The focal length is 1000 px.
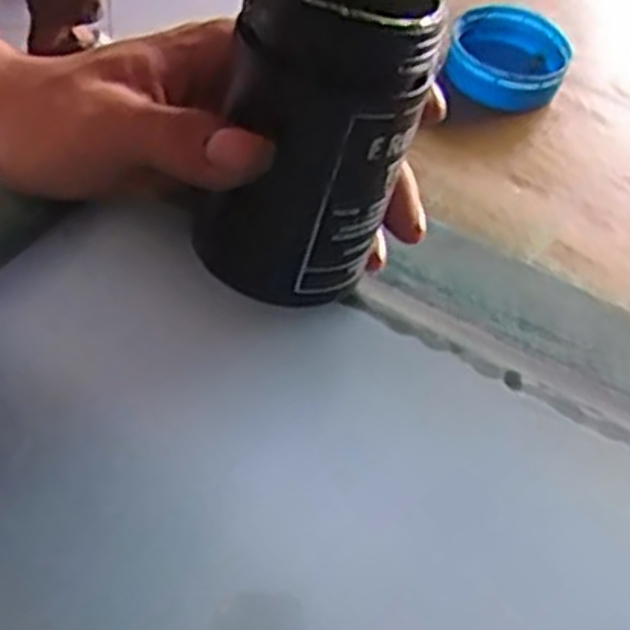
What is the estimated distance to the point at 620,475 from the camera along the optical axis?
0.307 meters

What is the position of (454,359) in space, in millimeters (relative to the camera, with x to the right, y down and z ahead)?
(46, 15, 334)

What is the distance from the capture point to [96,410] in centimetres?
32.4

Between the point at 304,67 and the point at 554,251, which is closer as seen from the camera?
the point at 304,67

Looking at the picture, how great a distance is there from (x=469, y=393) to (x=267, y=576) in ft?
0.302

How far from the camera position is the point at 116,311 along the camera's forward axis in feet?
1.157

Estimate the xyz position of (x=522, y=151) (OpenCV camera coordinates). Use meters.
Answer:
(0.100, -0.079, 0.481)

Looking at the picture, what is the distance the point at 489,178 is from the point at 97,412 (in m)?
0.223

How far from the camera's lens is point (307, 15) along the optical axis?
262mm

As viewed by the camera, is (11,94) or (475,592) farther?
(11,94)

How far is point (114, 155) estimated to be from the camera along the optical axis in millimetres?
300

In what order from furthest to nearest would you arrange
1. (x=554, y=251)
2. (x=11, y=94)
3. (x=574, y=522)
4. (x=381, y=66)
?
(x=554, y=251), (x=11, y=94), (x=574, y=522), (x=381, y=66)

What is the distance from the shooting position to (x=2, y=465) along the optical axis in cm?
30.0

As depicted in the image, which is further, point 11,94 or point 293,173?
point 11,94

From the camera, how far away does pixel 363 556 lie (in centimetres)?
28.8

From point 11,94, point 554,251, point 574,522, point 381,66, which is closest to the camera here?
point 381,66

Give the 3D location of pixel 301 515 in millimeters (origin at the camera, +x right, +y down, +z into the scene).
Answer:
(-4, 59, 298)

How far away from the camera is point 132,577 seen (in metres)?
0.278

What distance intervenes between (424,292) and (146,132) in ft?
0.389

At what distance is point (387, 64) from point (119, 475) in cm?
14.6

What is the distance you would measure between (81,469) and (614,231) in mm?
265

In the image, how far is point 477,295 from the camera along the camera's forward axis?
356 millimetres
